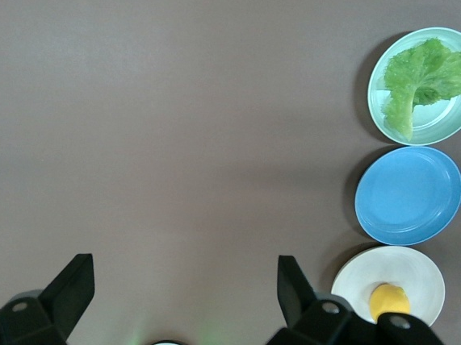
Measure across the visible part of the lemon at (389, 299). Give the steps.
Real size ≈ 7.2 cm
Edge pixels: (369, 305), (406, 295)
Size in the image = √((406 - 369)² + (305 - 295)²) = 38 px
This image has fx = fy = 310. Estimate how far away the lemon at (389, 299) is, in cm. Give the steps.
Depth = focal length · real size / size in the image = 310 · 7.2 / 38 = 58.7 cm
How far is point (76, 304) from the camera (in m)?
0.131
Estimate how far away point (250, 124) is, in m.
0.569
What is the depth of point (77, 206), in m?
0.606
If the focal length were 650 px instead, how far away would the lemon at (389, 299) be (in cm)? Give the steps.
Depth = focal length · real size / size in the image = 650 · 7.2 / 38 = 123.2 cm
